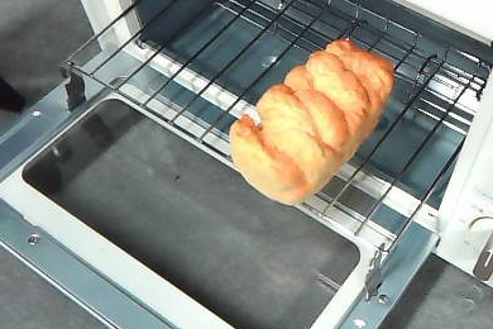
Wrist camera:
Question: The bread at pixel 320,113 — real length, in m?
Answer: 0.103 m

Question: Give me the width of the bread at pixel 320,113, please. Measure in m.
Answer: 0.056 m

